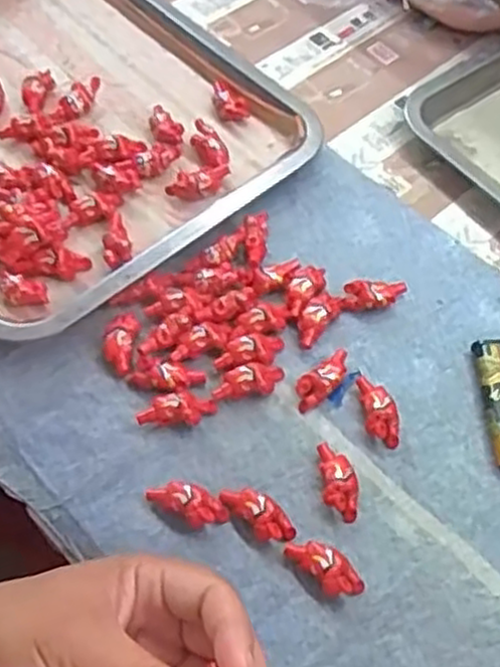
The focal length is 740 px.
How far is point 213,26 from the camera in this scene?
60.5 centimetres

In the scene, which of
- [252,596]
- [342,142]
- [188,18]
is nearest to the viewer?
[252,596]

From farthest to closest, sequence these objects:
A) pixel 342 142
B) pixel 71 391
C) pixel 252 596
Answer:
pixel 342 142, pixel 71 391, pixel 252 596

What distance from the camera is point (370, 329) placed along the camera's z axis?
449 mm

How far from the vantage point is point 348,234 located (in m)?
0.491

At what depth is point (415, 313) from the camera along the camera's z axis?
453mm

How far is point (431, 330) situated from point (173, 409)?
0.533ft

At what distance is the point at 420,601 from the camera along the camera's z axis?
1.184ft

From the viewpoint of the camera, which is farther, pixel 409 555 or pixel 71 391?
pixel 71 391

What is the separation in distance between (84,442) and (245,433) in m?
0.089

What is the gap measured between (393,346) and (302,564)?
14.4 cm

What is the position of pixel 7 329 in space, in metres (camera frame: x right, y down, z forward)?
(-0.133, -0.001, 0.431)

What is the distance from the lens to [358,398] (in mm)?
422

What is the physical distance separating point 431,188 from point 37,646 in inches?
14.84

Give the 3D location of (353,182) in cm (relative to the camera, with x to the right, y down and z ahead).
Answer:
(7.3, -10.3, 51.5)

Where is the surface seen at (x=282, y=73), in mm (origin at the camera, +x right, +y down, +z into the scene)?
(27, -194, 576)

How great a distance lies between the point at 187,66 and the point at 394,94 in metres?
0.156

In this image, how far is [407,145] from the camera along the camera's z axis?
532 mm

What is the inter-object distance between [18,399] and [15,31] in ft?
1.078

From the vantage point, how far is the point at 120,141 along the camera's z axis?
524mm

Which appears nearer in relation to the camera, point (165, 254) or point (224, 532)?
point (224, 532)

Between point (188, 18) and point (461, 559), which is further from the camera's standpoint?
point (188, 18)

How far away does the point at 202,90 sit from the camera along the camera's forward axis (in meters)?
0.564
